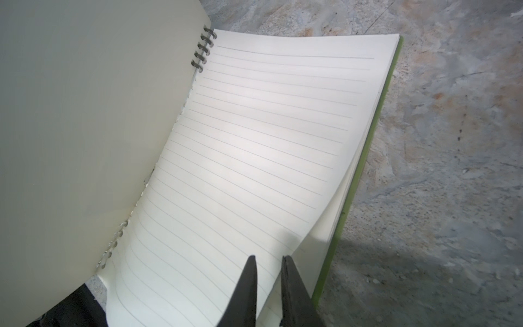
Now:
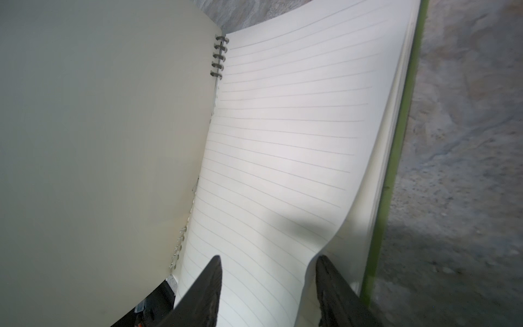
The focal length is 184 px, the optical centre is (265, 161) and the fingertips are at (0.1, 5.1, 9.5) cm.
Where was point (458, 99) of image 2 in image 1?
[398, 157]
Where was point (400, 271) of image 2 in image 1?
[344, 280]
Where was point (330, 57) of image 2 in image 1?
[315, 93]
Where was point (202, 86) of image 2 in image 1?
[180, 76]
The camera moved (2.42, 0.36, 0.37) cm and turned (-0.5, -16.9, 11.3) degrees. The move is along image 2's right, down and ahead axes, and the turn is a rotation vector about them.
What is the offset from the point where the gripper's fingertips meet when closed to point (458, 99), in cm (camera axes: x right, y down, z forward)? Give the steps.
In image 1: (398, 157)
Lens distortion: small
With the camera's turn undone = (398, 157) rotated by (0.5, 16.9, -11.3) degrees = (502, 112)
Disparity in x = 502 - 458 = 44 px
Pixels from centre = 502 - 265 = 237 px
Depth = (focal length · move right - pixels from centre · move ahead) / disparity = (184 · 2.42 - 237 · 0.37) / 44 = (445.28 - 87.69) / 44 = 357.59 / 44 = 8.1 cm
Right of the camera = (x - centre x) · depth / focal length = (458 - 265) · 8.1 / 184 = 8.5 cm
Down from the camera = (y - centre y) · depth / focal length = (99 - 161) · 8.1 / 184 = -2.7 cm
Offset = (right, down, depth) - fingertips = (8.5, -2.7, 8.1) - (0.1, 5.1, 9.5) = (8.4, -7.8, -1.4) cm
Between the fingers? no
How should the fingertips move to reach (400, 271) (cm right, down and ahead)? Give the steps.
In image 1: (344, 280)
Lens distortion: small
With the camera's turn undone = (344, 280) rotated by (0.5, 16.9, -11.3) degrees = (448, 277)
Disparity in x = 448 - 400 = 48 px
Pixels from centre = 448 - 265 = 183 px
Depth = (focal length · move right - pixels from centre · move ahead) / disparity = (184 · 2.42 - 183 · 0.37) / 48 = (445.28 - 67.71) / 48 = 377.57 / 48 = 7.9 cm
Right of the camera ≈ 5.8 cm
Down from the camera ≈ 4.4 cm
Offset = (right, down, depth) - fingertips = (5.8, 4.4, 7.9) - (0.1, 5.1, 9.5) = (5.7, -0.7, -1.6) cm
Between the fingers? no
